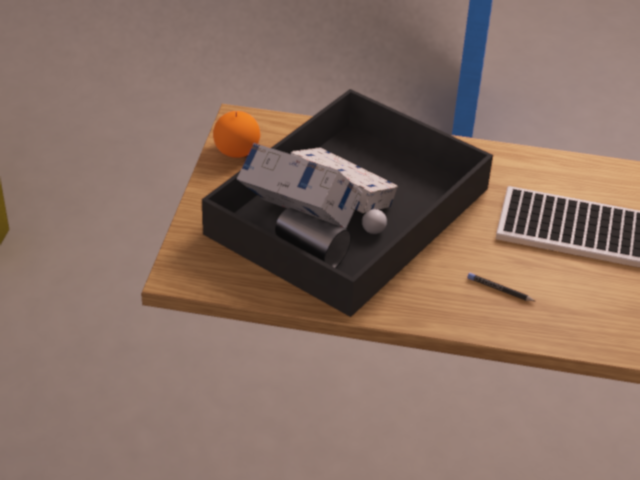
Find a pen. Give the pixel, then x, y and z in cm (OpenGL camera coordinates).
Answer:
(499, 287), at (28.1, -7.4, -193.9)

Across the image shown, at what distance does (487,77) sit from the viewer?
12.457 feet

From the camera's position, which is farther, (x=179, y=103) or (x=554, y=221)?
(x=179, y=103)

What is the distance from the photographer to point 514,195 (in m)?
2.099

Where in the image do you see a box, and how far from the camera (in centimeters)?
[300, 184], 190.6 centimeters

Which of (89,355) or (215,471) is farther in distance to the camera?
(89,355)

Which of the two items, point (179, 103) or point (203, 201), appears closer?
point (203, 201)

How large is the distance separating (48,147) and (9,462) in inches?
43.40

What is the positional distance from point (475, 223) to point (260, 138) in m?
0.426

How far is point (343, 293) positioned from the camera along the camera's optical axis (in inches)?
73.64

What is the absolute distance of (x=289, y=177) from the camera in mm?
1919

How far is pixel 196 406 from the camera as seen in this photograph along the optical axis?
278.0 centimetres

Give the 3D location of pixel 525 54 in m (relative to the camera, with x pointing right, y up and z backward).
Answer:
(0.647, 0.584, -3.900)

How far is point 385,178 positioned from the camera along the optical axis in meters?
2.141

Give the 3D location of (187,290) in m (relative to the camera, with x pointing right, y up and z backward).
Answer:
(-0.206, -0.078, -1.923)

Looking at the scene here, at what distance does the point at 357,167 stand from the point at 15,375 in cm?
114.1

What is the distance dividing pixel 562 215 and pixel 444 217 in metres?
0.203

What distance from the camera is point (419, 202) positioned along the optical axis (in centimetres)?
209.6

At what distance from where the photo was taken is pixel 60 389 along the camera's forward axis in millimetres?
2804
